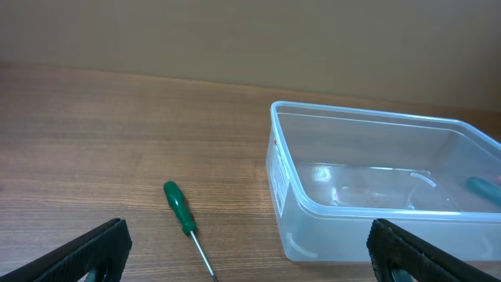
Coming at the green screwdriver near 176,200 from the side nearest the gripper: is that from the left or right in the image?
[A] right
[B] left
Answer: A
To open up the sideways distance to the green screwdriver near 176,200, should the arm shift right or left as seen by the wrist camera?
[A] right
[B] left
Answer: A
